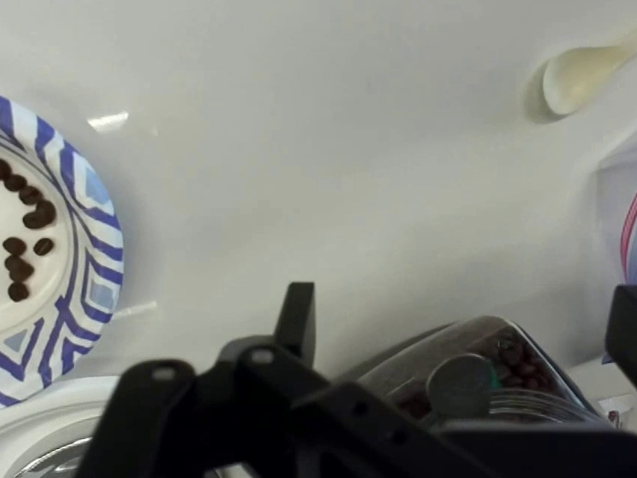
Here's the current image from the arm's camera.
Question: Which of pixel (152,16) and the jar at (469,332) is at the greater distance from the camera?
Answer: jar at (469,332)

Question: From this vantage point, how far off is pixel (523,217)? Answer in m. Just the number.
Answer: 0.348

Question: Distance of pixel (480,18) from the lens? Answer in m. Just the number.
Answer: 0.296

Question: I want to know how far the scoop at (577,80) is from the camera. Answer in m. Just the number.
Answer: 0.314

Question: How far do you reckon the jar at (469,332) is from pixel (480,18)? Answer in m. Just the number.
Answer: 0.174

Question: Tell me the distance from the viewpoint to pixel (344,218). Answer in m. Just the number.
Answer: 0.317

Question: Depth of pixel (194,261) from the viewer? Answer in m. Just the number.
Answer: 0.304

